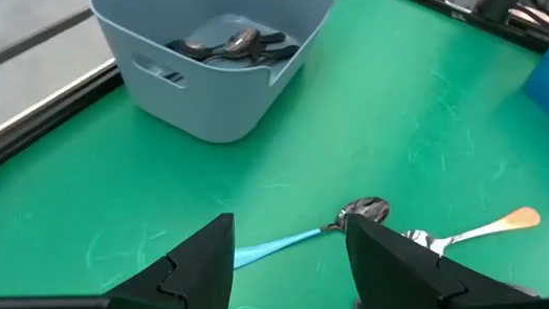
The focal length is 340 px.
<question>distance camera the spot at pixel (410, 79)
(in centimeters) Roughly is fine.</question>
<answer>Estimated at 51 centimeters.</answer>
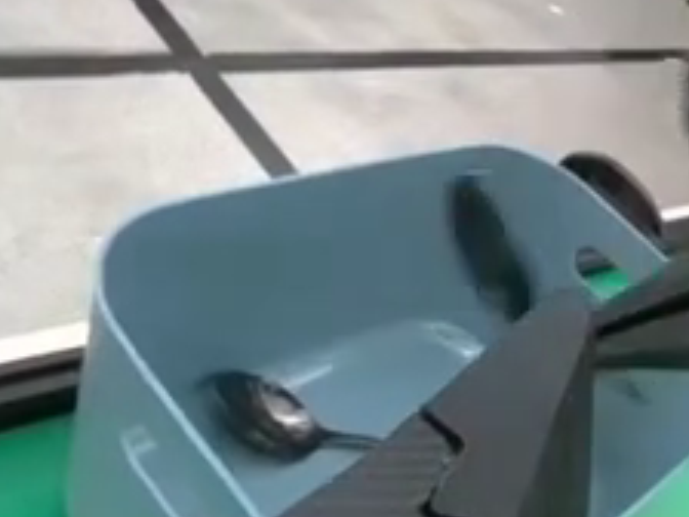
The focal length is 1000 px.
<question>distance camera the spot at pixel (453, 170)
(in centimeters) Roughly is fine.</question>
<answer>Estimated at 50 centimeters.</answer>
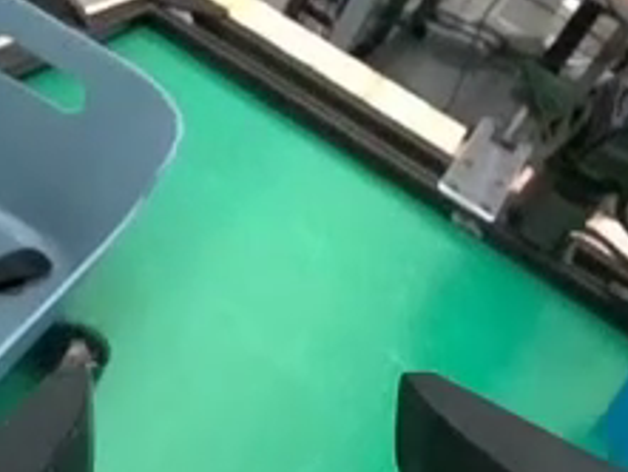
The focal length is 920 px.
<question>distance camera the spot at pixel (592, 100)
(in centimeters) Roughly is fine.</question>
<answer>Estimated at 71 centimeters.</answer>
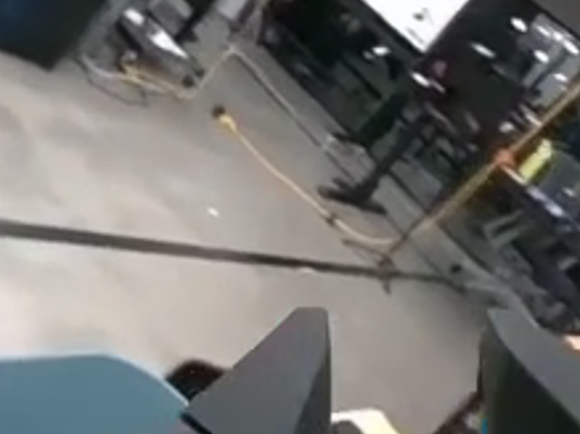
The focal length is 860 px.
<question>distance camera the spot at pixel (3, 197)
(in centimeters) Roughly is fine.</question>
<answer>Estimated at 246 centimeters.</answer>
